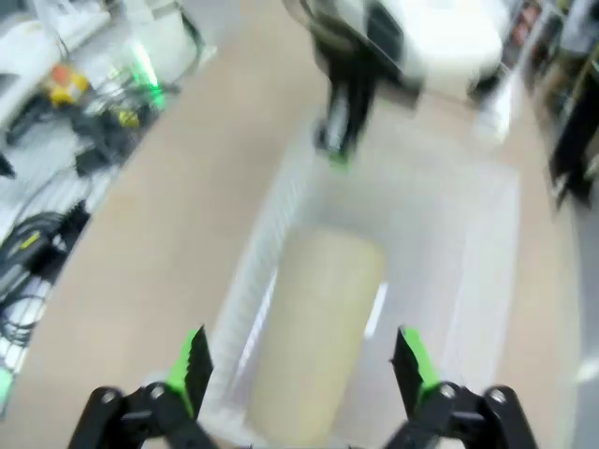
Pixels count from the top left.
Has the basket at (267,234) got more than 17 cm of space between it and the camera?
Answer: Yep
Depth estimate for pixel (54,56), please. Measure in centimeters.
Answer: 64.1 cm
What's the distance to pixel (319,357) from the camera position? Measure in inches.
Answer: 8.3 in
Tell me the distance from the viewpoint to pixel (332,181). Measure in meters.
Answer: 0.397 m
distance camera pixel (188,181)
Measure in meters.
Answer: 0.381 m
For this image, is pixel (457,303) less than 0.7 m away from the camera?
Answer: Yep
